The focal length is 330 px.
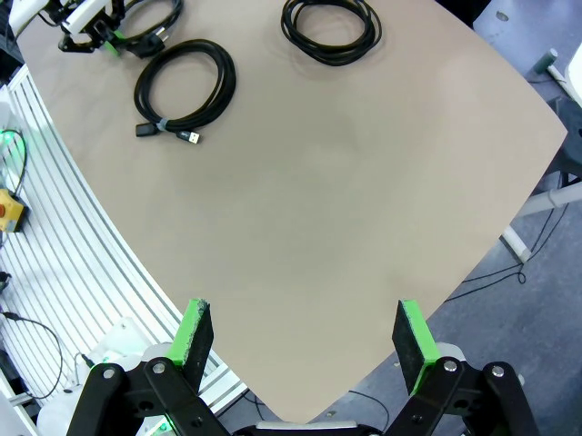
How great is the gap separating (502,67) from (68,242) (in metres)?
0.858

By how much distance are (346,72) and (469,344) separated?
1194mm

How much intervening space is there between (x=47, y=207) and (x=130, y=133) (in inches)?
14.39

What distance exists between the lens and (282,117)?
404mm

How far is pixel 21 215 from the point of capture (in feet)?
1.953

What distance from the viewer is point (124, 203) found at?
41.2 cm

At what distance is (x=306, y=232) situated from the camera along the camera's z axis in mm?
388

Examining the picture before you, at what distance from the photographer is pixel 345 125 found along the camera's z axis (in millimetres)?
396

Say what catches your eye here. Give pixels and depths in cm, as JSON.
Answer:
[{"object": "tan tabletop", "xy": [346, 182], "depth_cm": 39.0}, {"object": "coils", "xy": [184, 86], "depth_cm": 42.0}]

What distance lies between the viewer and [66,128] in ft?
1.427

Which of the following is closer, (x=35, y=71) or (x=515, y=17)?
(x=35, y=71)

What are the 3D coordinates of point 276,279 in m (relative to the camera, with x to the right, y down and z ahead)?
(-0.017, 0.059, 0.386)

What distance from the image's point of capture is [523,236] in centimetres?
115.6

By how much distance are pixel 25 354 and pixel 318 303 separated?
73.6cm

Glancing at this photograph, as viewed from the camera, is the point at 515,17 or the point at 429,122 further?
the point at 515,17

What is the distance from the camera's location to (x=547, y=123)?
1.225ft

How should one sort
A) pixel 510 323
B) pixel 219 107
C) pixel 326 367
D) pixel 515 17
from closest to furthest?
pixel 326 367 → pixel 219 107 → pixel 510 323 → pixel 515 17

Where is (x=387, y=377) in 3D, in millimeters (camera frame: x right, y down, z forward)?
(392, 603, 1207)
